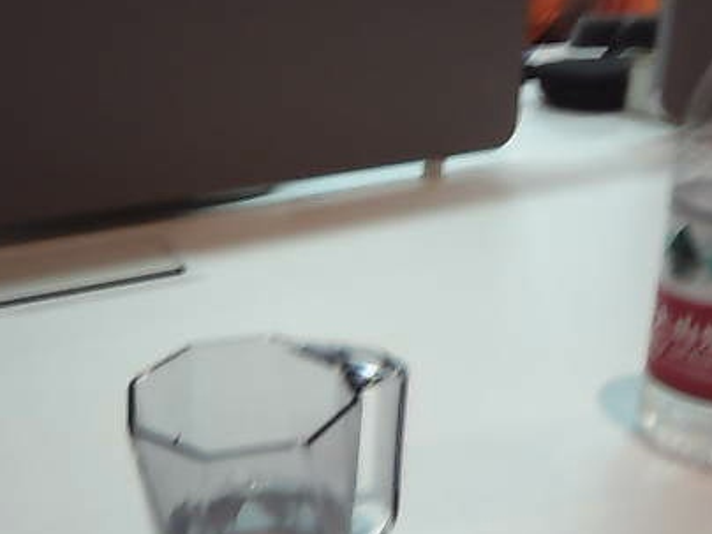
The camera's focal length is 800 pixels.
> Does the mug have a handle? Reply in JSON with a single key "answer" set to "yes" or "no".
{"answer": "yes"}
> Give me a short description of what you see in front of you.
A clear, angular glass mug with a handle stands on a white surface, with part of a labelled plastic bottle at the right edge. A large dark panel fills much of the background, and some dark items sit farther back near the top right. The picture is somewhat blurry.
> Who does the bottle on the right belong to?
I can't tell from the photo who owns the bottle.
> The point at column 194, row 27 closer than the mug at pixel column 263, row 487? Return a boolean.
false
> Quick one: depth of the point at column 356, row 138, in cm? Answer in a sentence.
It's 81 centimeters away.
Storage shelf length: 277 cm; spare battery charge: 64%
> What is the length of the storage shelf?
The storage shelf is 277 cm long.
